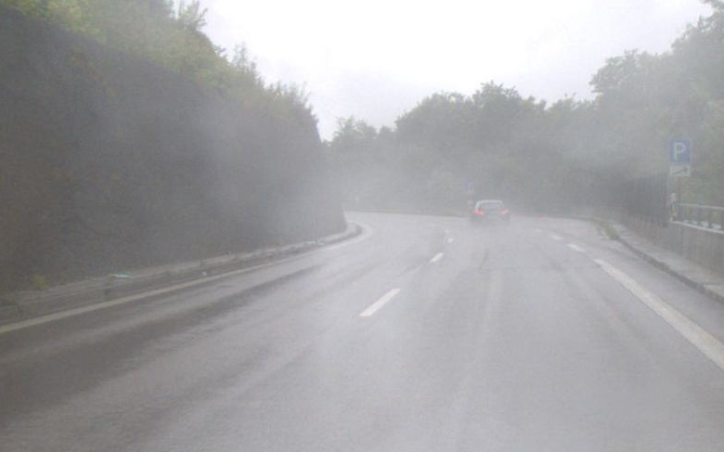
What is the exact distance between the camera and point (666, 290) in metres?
38.0

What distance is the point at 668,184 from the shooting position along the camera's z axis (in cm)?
3800

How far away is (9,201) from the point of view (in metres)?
24.1

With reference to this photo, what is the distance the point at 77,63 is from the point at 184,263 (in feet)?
17.9

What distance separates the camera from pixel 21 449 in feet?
31.4

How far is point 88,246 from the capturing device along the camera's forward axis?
27402mm

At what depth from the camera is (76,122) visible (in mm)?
29405

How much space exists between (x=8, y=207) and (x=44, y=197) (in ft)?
6.98

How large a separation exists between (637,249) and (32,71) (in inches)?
664

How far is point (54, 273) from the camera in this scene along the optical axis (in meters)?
25.4

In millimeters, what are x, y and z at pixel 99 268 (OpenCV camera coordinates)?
(-4642, 714, 27649)

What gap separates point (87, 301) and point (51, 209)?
2.82m

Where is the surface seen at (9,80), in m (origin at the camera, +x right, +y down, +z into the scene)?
(-5.86, -2.34, 26.05)

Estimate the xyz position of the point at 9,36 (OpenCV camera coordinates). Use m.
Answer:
(-6.03, -3.13, 26.81)

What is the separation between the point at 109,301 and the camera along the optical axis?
81.2 feet

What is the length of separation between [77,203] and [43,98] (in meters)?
1.91

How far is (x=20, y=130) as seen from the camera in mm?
25644

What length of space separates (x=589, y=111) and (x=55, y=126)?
1543 cm
